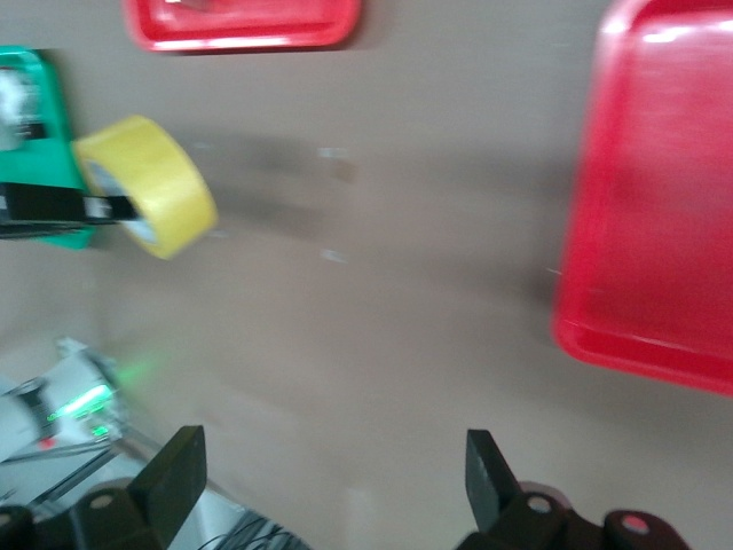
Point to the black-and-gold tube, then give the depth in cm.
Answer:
I can't spot any black-and-gold tube.
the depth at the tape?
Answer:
33.7 centimeters
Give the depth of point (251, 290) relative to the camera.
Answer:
67.3 centimeters
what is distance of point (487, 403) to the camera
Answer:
55.4 centimeters
